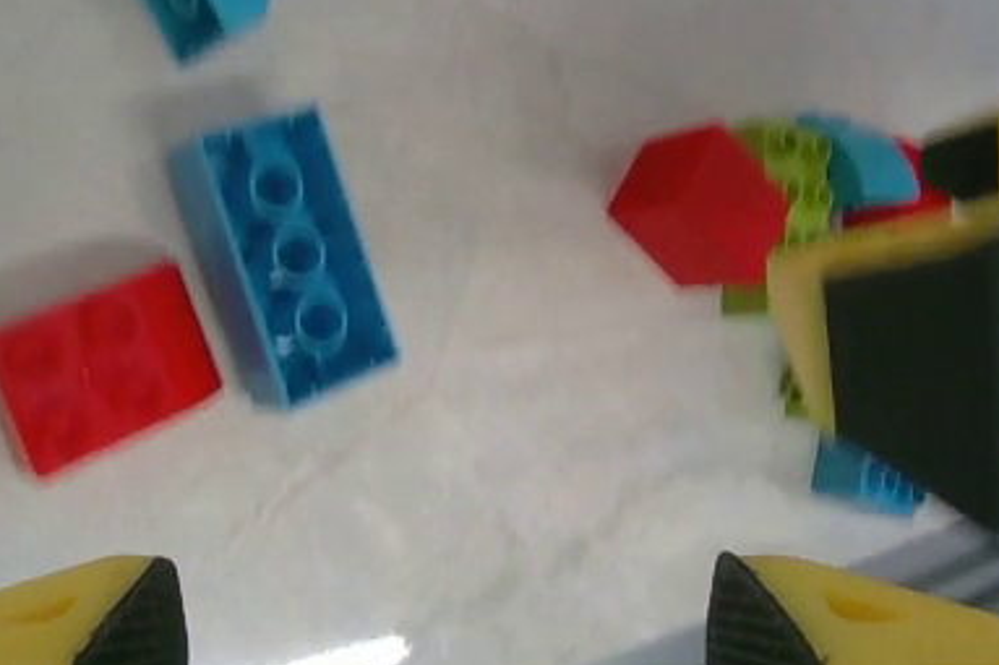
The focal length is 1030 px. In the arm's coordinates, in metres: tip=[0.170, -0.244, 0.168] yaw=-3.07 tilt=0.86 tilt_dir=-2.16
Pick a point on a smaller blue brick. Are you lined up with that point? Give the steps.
Smaller blue brick: at (875, 176)
Where the gripper would land if lowered straight down: (26, 505)
Error right in the picture ≈ 0.252 m
Error up in the picture ≈ 0.094 m
Picture right, in the arm's axes = (cos(yaw), sin(yaw)) = (cos(-3.07), sin(-3.07)) = (-0.997, -0.072)
Picture up, in the arm's axes = (-sin(yaw), cos(yaw)) = (0.072, -0.997)
Move = error right × picture right + error up × picture up = 0.252 × (-0.997, -0.072) + 0.094 × (0.072, -0.997) = (-0.244, -0.112) m
Goal = tip + move = (0.170, -0.244) + (-0.244, -0.112) = (-0.074, -0.356) m
Distance to move = √((-0.244)² + (-0.112)²) = 0.268 m
Lined up (within 0.02 m)? 0.268 ≥ 0.02, so no
